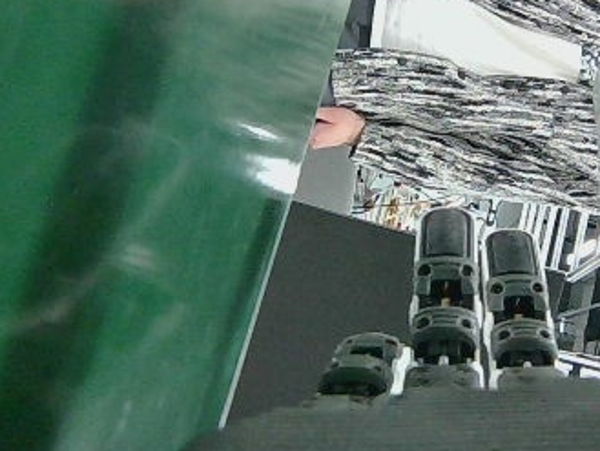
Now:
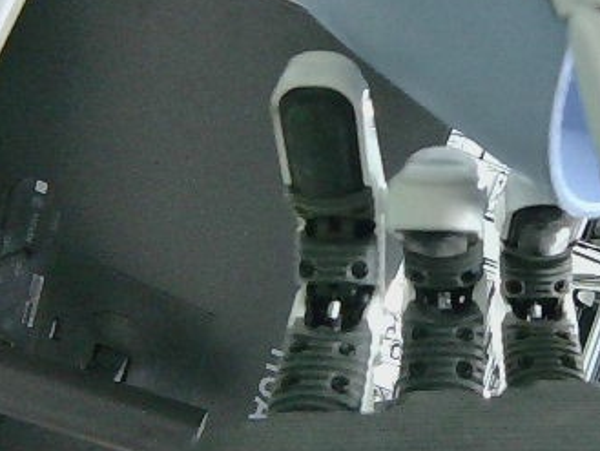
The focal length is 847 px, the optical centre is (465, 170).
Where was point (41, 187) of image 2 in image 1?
hidden
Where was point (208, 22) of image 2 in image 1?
[298, 255]
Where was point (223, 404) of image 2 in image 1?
out of view
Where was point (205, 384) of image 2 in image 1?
out of view
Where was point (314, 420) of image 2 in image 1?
on the gripper
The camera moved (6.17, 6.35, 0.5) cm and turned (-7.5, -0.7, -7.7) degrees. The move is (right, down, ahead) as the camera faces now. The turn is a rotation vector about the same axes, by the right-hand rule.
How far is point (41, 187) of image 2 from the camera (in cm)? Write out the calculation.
In image 1: hidden, so can't triangulate
Depth by eye ≈ 56.1 cm
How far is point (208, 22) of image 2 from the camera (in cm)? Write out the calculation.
In image 1: (298, 255)
Lens distortion: small
Without the rotation = (298, 255) rotated by (7.5, 0.7, 7.7) degrees = (307, 122)
Shift in y = 122 − 22 = 100 px
Pixels from centre = 122 − 170 = -48 px
Depth = (focal length × move down − pixels from centre × move ahead) ÷ shift = (847 × 6.35 − (-48) × 0.5) ÷ 100 = (5378.45 − (-24)) ÷ 100 = 5402.45 ÷ 100 = 54.0 cm
